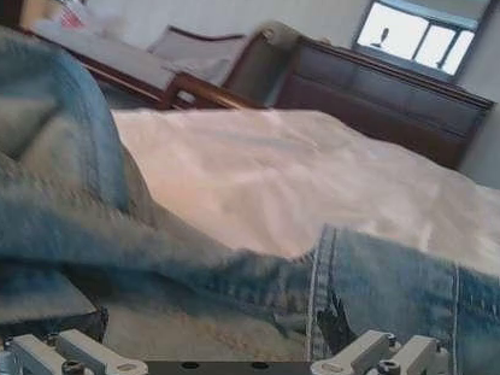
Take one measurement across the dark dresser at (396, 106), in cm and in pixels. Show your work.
Physical size ≈ 112.2 cm
Edge pixels: (288, 69), (475, 134)
Apparent size = √((475 - 288)² + (134 - 69)²) = 198 px
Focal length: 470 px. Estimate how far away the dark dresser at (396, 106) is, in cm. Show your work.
Depth = focal length × physical size / apparent size = 470 × 112.2 / 198 = 266.3 cm
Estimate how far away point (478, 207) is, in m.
0.951
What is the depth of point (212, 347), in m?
0.278
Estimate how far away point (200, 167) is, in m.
0.555
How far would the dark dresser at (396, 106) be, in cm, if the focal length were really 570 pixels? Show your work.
Depth = focal length × physical size / apparent size = 570 × 112.2 / 198 = 323.0 cm
